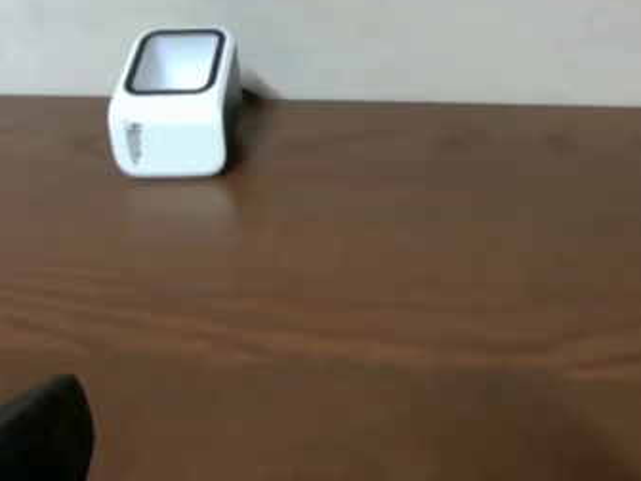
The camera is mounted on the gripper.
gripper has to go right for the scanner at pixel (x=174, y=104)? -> No
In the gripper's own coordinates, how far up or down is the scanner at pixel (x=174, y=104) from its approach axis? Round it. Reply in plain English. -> In the tool frame, the vertical correction needed to align with the scanner at pixel (x=174, y=104) is 6 cm down.
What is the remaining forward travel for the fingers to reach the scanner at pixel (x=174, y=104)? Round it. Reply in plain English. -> Projected onto the approach axis, the distance from the fingertips to the scanner at pixel (x=174, y=104) comes to 37 cm.
